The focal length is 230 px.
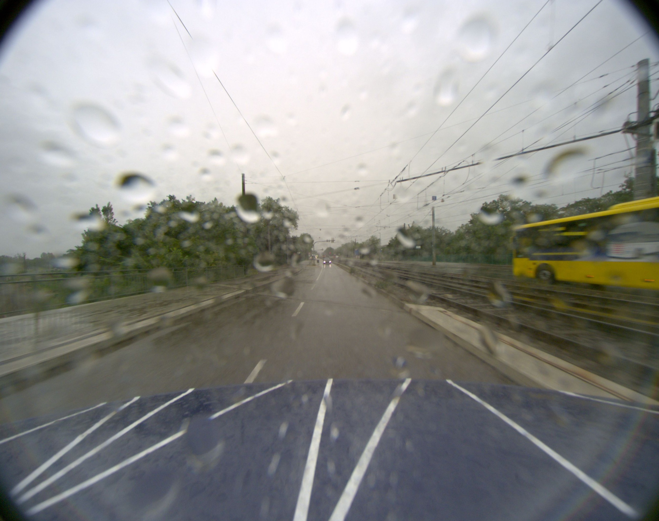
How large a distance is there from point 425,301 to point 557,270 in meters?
6.91

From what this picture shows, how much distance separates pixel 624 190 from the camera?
111ft

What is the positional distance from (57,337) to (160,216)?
27938mm

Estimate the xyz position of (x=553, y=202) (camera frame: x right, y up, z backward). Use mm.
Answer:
(46875, 12674, -48688)

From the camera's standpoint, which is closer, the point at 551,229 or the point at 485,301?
the point at 485,301

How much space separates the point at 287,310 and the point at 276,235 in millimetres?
52075

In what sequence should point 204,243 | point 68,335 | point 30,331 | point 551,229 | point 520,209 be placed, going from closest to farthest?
point 68,335 < point 30,331 < point 551,229 < point 204,243 < point 520,209

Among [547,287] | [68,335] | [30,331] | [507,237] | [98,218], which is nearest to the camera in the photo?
[68,335]

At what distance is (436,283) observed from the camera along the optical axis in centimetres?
1265

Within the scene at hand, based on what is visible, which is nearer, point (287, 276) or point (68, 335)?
point (68, 335)

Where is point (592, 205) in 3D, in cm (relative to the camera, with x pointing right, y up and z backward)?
(5698, 1243, -5044)

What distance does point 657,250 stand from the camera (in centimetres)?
715

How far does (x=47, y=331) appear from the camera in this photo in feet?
18.5

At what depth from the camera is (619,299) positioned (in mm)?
7479

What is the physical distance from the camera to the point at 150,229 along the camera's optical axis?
2291 centimetres

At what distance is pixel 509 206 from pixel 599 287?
56.0m

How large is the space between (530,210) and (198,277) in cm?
6617

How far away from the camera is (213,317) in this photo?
24.3ft

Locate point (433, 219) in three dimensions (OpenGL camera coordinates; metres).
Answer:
(14.90, 6.27, -33.68)

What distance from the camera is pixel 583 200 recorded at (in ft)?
171

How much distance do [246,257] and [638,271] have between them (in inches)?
975

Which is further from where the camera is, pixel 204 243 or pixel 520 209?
pixel 520 209

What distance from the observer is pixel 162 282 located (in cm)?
1344
